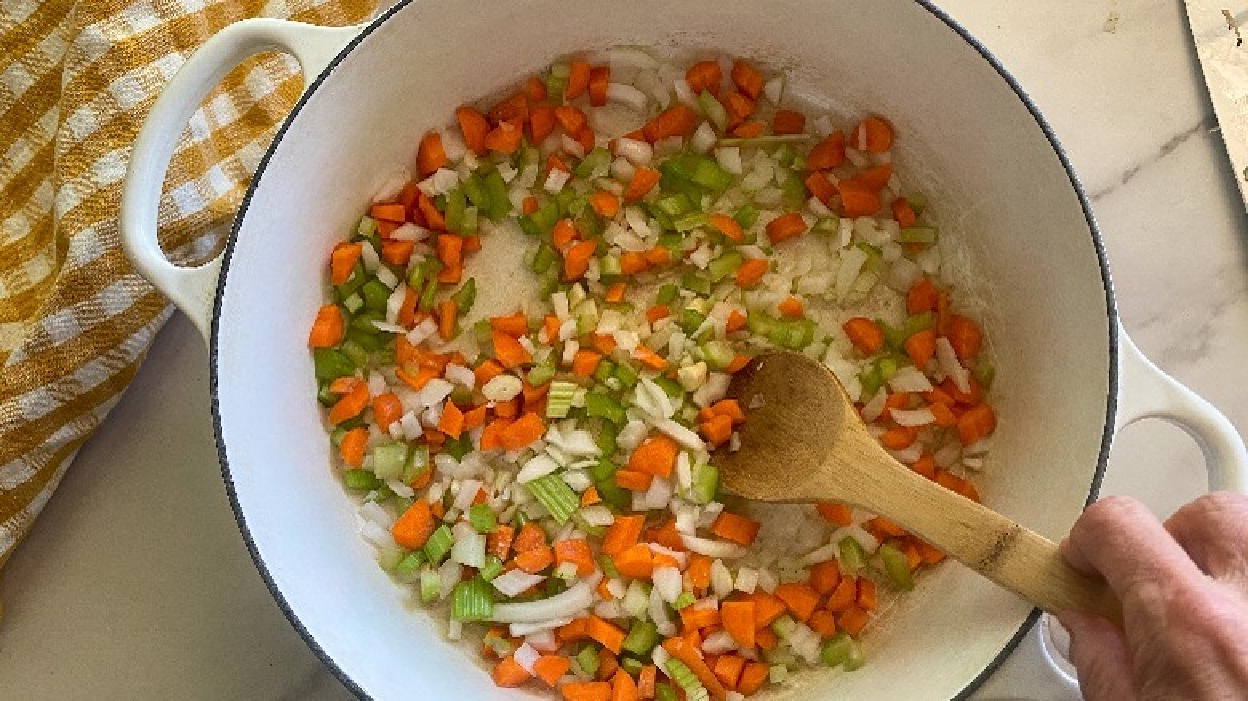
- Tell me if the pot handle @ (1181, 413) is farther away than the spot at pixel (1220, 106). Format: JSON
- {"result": false}
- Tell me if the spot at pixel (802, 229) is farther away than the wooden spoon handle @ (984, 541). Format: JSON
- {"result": true}
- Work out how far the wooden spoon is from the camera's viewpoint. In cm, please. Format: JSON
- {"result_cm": 52.7}
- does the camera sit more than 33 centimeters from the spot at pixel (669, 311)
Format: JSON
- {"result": true}
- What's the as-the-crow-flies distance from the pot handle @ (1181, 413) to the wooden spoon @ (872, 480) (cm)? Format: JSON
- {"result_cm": 9.8}
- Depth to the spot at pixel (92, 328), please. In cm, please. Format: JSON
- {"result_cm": 56.5}
